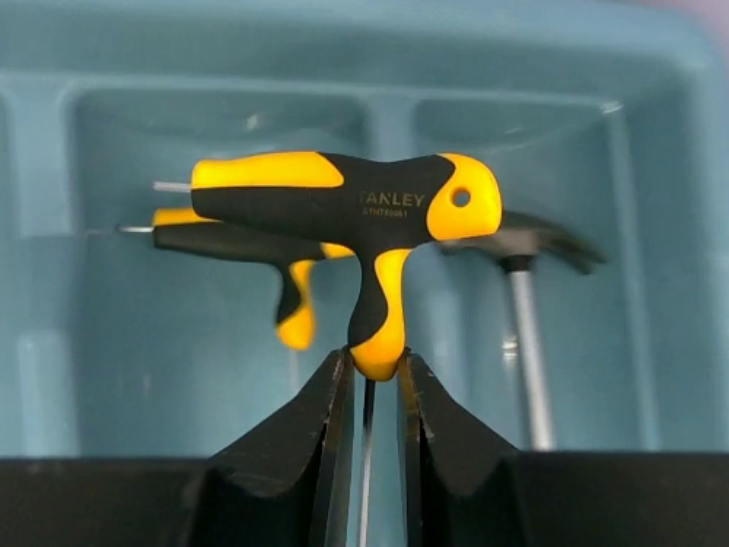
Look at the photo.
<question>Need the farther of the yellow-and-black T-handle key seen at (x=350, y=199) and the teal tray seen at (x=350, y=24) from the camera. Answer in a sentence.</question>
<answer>It would be the teal tray.</answer>
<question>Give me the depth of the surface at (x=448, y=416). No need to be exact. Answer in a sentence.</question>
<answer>It's about 10 cm away.</answer>
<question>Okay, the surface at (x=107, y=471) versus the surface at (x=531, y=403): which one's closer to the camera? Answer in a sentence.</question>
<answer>I'd say the surface at (x=107, y=471).</answer>
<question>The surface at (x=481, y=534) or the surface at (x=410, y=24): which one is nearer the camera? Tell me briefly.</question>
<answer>The surface at (x=481, y=534), it seems.</answer>
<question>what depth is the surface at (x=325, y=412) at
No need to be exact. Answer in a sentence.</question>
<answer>The camera is 10 cm from the surface at (x=325, y=412).</answer>
